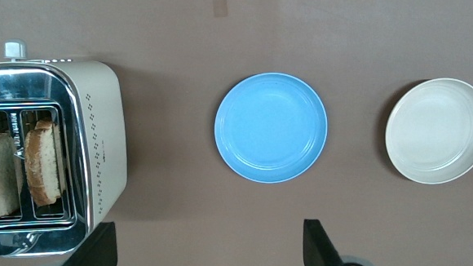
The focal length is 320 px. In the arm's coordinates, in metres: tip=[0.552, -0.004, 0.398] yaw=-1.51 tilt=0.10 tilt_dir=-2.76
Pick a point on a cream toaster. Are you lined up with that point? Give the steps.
Cream toaster: pixel (98, 144)
Where the gripper would land: (218, 100)
Gap right in the image ≈ -0.162 m
Gap up in the image ≈ -0.032 m
Image right, in the arm's axes = (cos(yaw), sin(yaw)) = (cos(-1.51), sin(-1.51)) = (0.061, -0.998)
Image up, in the arm's axes = (-sin(yaw), cos(yaw)) = (0.998, 0.061)
Move = gap right × image right + gap up × image up = -0.162 × (0.061, -0.998) + (-0.032) × (0.998, 0.061) = (-0.042, 0.160) m
New position = tip + move = (0.552, -0.004) + (-0.042, 0.160) = (0.510, 0.156) m
Distance to move = √((-0.042)² + 0.160²) = 0.165 m
Lined up (within 0.02 m)? 0.165 ≥ 0.02, so no
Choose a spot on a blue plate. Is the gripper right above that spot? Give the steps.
Blue plate: pixel (271, 128)
Where the gripper would land: (218, 100)
Gap right in the image ≈ 0.094 m
Gap up in the image ≈ -0.052 m
Image right, in the arm's axes = (cos(yaw), sin(yaw)) = (cos(-1.51), sin(-1.51)) = (0.061, -0.998)
Image up, in the arm's axes = (-sin(yaw), cos(yaw)) = (0.998, 0.061)
Move = gap right × image right + gap up × image up = 0.094 × (0.061, -0.998) + (-0.052) × (0.998, 0.061) = (-0.046, -0.097) m
New position = tip + move = (0.552, -0.004) + (-0.046, -0.097) = (0.506, -0.101) m
Distance to move = √((-0.046)² + (-0.097)²) = 0.107 m
Lined up (within 0.02 m)? 0.107 ≥ 0.02, so no
